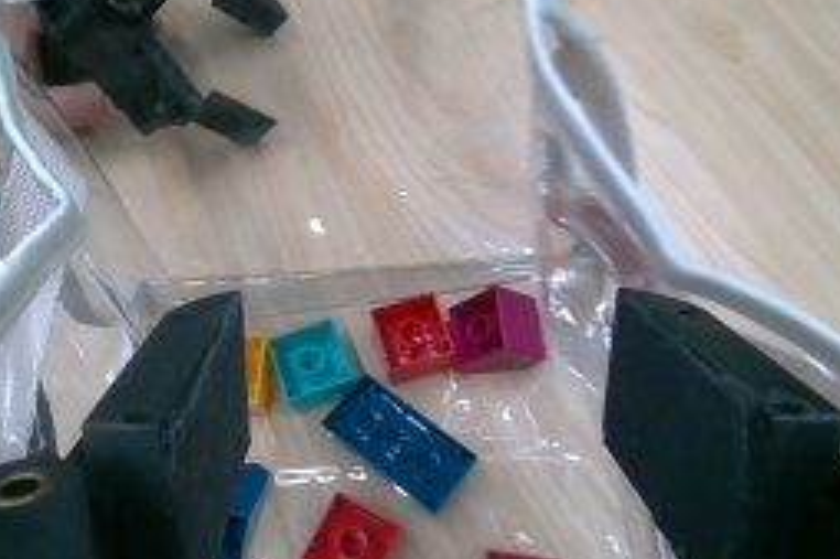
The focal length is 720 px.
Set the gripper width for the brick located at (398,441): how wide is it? ~3.2 cm
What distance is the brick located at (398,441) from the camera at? ~32.1 cm
